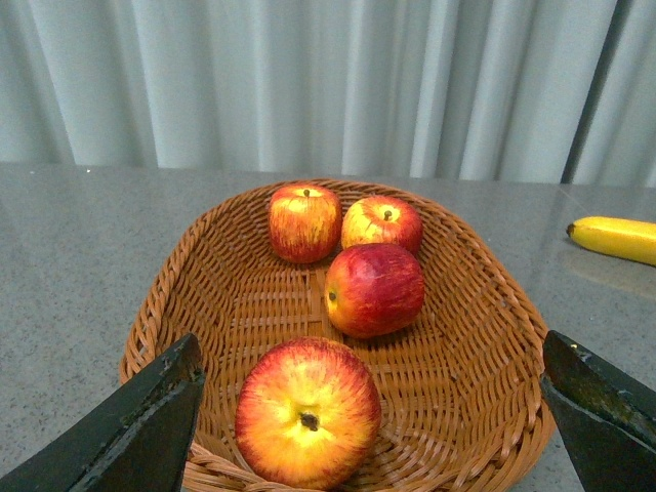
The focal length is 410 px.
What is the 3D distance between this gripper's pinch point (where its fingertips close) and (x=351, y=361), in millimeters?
89

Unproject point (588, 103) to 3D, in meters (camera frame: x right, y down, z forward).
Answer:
(0.393, -0.224, 0.609)

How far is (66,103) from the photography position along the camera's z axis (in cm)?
61.5

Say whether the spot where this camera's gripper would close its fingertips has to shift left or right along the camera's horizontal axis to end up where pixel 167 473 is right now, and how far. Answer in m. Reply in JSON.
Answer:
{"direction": "left", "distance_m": 0.041}

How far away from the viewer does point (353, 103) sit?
60.7 centimetres

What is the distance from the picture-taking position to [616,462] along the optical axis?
78 millimetres

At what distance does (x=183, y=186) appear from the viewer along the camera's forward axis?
0.601 meters

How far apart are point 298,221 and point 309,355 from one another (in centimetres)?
18.7

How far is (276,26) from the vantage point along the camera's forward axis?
22.10 inches

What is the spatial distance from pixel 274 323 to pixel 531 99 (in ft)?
1.777

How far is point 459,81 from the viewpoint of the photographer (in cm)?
60.9

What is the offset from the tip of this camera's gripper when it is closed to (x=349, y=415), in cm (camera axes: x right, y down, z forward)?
(0.0, 4.8, 7.2)

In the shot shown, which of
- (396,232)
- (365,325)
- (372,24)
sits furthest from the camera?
(372,24)

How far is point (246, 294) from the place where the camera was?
350 mm

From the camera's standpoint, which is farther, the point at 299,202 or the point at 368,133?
the point at 368,133

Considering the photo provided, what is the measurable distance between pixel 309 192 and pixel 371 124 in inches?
12.34

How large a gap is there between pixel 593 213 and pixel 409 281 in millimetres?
413

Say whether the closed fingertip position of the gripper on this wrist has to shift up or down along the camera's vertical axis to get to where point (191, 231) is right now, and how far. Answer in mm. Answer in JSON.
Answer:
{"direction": "up", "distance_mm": 39}

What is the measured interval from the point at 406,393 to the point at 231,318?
0.473 feet

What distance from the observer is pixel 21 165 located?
677mm

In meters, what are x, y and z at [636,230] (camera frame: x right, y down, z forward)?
(0.326, -0.023, 0.427)

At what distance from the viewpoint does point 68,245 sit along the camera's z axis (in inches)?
17.38

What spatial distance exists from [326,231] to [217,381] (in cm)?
15.6

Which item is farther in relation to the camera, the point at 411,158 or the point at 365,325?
the point at 411,158

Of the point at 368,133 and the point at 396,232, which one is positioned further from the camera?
the point at 368,133

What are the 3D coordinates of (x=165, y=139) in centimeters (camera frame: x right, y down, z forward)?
(-25.5, -17.6, 64.1)

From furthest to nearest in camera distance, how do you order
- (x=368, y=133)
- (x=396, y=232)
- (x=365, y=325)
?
(x=368, y=133), (x=396, y=232), (x=365, y=325)
